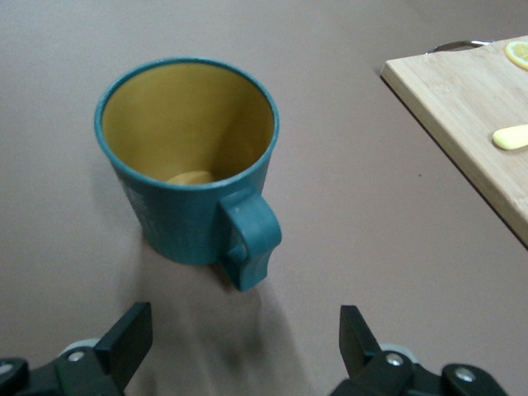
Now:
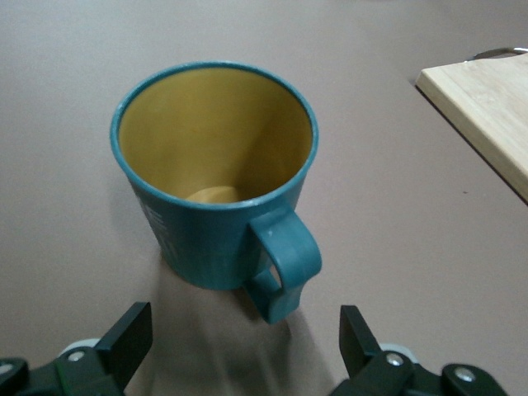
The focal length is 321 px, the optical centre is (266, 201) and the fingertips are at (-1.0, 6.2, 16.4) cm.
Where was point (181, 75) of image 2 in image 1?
[157, 70]
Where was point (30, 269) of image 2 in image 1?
[18, 251]
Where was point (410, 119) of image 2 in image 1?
[374, 108]
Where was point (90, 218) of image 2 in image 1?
[73, 201]
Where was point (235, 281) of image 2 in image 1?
[211, 256]
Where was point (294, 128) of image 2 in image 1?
[260, 118]
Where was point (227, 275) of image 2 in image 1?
[203, 250]
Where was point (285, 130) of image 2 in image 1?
[253, 120]
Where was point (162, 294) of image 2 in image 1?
[145, 269]
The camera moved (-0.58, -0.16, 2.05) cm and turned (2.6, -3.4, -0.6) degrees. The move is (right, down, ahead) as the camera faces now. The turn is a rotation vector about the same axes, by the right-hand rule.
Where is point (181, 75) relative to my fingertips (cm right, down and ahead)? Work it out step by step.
Match in image 1: (157, 70)
Lens distortion: small
Without the rotation = (157, 70) rotated by (-2.6, 3.4, 0.6) degrees = (181, 88)
Disparity in y = 88 - 75 = 13 px
Pixels from centre = 88 - 201 = -113 px
Depth = (focal length * move down - pixels from centre * move ahead) / disparity = (321 * (-0.16) - (-113) * 2.05) / 13 = (-51.36 - (-231.65)) / 13 = 180.29 / 13 = 13.9 cm
Right of the camera = (x - centre x) * depth / focal length = (181 - 266) * 13.9 / 321 = -3.7 cm
Down from the camera = (y - centre y) * depth / focal length = (75 - 201) * 13.9 / 321 = -5.5 cm
Offset = (right, down, depth) - fingertips = (-3.7, -5.5, 13.9) - (-1.0, 6.2, 16.4) = (-2.7, -11.7, -2.5) cm
Between the fingers? no
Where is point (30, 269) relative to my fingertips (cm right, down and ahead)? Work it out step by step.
Match in image 1: (18, 251)
Lens distortion: small
Without the rotation = (18, 251) rotated by (-2.6, 3.4, 0.6) degrees = (45, 261)
Disparity in x = 45 - 30 = 15 px
Pixels from centre = 45 - 266 = -221 px
Depth = (focal length * move right - pixels from centre * move ahead) / disparity = (321 * (-0.58) - (-221) * 2.05) / 15 = (-186.18 - (-453.05)) / 15 = 266.87 / 15 = 17.8 cm
Right of the camera: about -13.3 cm
Down from the camera: about 3.8 cm
Offset = (right, down, depth) - fingertips = (-13.3, 3.8, 17.8) - (-1.0, 6.2, 16.4) = (-12.3, -2.4, 1.4) cm
Between the fingers? no
